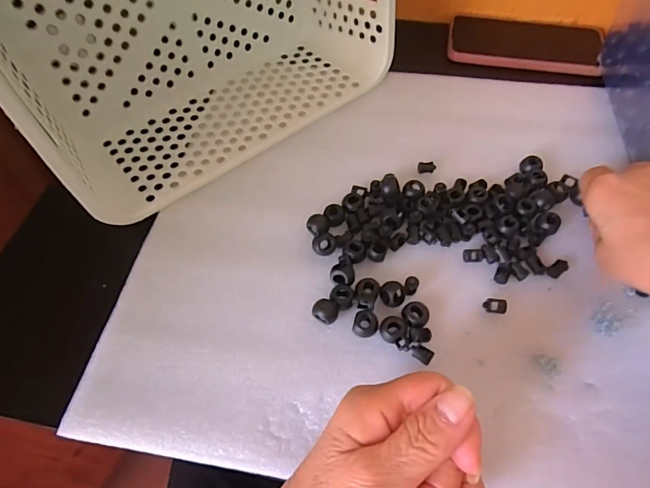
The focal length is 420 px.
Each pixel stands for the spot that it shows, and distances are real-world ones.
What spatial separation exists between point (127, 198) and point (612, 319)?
0.367 metres

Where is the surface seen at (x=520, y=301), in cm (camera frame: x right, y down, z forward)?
(13.6, 4.0, 29.3)

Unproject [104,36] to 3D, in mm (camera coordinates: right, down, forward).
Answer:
(-182, -170, 347)

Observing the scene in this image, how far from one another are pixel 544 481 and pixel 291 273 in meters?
0.200

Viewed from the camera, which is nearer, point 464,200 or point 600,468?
point 600,468

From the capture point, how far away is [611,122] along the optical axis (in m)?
0.382

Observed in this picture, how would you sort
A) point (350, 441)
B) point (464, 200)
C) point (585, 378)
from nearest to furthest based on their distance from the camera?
point (350, 441)
point (585, 378)
point (464, 200)

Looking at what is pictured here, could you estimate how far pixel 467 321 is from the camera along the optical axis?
28.9cm

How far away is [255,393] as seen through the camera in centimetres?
26.6

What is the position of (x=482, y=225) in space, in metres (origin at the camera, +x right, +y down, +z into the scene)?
(0.120, -0.014, 0.320)

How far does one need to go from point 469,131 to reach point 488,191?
76mm

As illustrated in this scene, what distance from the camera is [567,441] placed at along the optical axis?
0.251 m

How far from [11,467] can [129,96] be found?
1.896 ft

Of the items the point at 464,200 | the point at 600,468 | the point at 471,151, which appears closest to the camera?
the point at 600,468

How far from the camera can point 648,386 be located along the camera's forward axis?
26.6 centimetres

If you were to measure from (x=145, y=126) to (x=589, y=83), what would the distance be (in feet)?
1.473

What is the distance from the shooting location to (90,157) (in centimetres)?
36.4

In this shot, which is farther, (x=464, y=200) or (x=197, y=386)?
(x=464, y=200)

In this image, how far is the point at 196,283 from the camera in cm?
30.9

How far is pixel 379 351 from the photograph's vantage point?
277mm

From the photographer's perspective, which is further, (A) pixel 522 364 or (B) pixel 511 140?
(B) pixel 511 140

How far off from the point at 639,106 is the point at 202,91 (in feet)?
1.295

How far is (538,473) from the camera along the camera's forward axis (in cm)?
24.0
